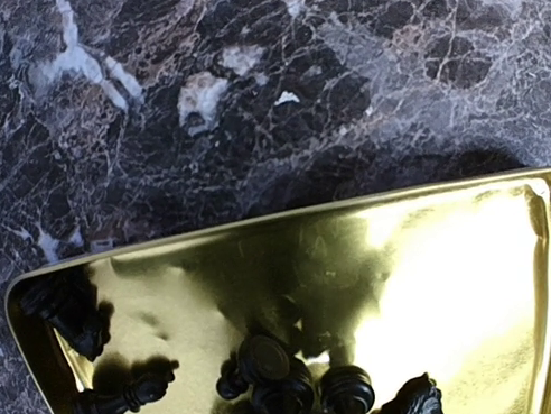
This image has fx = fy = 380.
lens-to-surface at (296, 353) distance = 109 mm
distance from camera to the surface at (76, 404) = 101 mm
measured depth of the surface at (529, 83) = 91 mm
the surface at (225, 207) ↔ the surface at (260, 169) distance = 14 mm
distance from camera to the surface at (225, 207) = 102 mm
